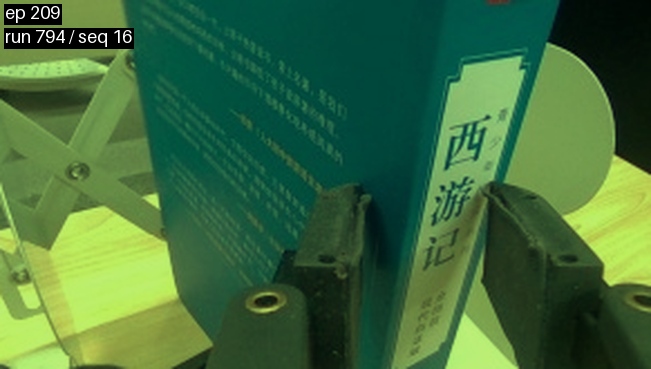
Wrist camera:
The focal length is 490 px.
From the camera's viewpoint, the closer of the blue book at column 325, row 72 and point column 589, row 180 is the blue book at column 325, row 72.
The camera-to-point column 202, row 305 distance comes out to 26.0 centimeters.
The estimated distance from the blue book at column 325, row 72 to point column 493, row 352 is 23.4 centimeters.
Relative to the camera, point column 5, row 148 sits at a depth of 20.7 centimeters.
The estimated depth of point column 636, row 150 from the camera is 102.9 centimeters.
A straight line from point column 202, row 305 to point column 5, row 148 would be 11.3 centimeters long.
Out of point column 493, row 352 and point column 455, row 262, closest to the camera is point column 455, row 262.
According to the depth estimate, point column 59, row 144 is 22.5 centimeters from the camera.
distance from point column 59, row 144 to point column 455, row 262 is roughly 19.4 centimeters
